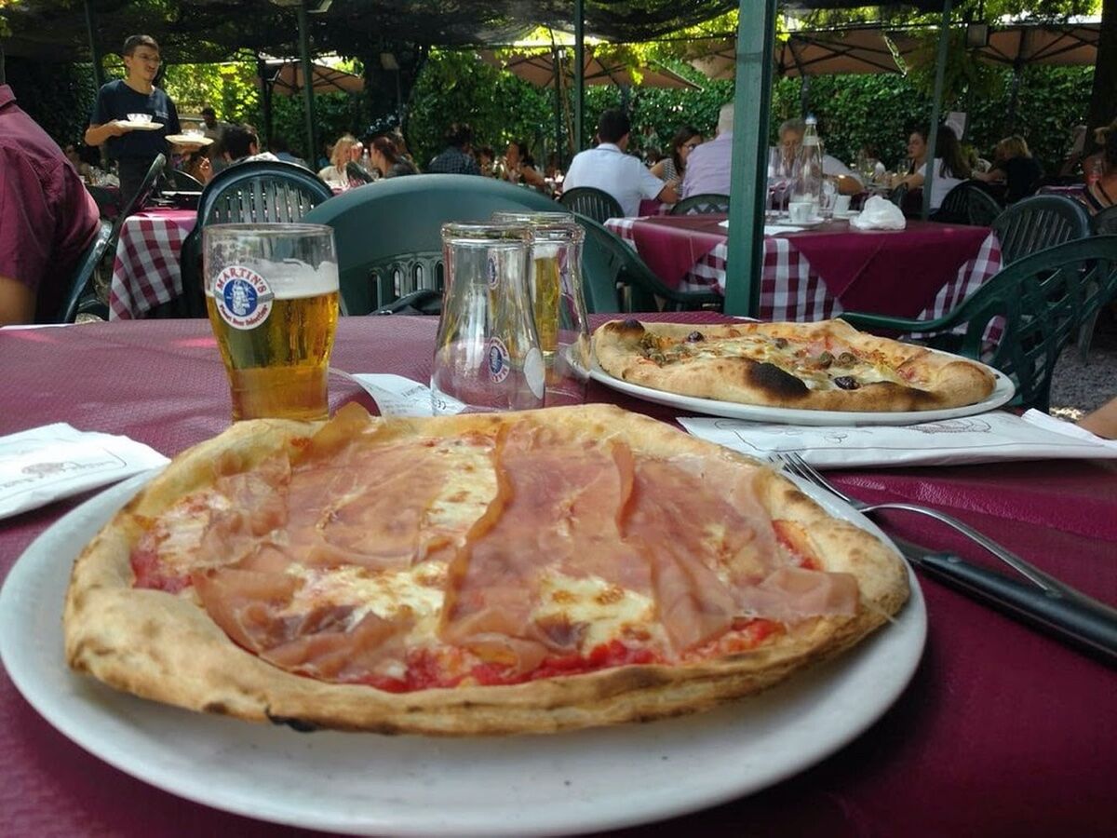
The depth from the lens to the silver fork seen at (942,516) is 589mm.
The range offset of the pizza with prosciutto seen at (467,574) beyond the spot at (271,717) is 91mm.
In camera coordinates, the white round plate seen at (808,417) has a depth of 782mm.
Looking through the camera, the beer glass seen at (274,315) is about 748mm away.
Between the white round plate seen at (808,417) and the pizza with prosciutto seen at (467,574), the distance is 321mm.
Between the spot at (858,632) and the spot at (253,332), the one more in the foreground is the spot at (858,632).
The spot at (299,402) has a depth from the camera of 774mm.
